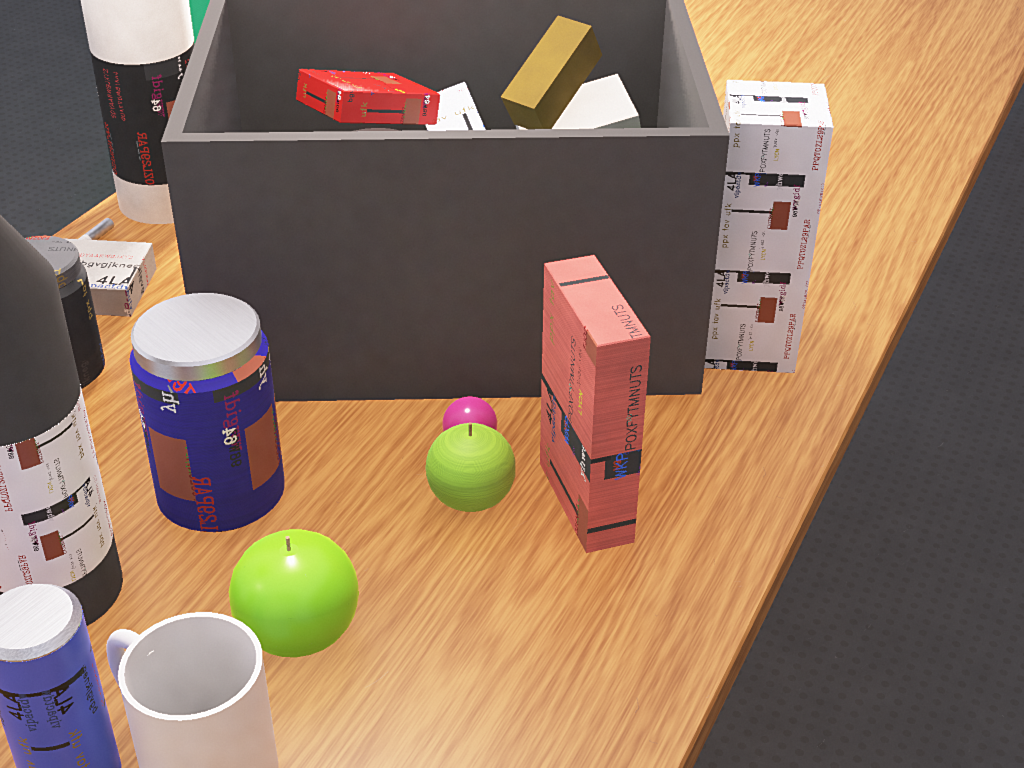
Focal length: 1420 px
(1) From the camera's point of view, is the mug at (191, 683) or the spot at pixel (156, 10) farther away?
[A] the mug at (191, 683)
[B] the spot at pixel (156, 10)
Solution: B
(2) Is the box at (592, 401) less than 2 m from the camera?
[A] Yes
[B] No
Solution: A
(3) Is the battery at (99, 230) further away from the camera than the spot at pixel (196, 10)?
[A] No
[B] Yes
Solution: A
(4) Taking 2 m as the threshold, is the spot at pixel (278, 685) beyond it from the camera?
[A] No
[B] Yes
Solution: A
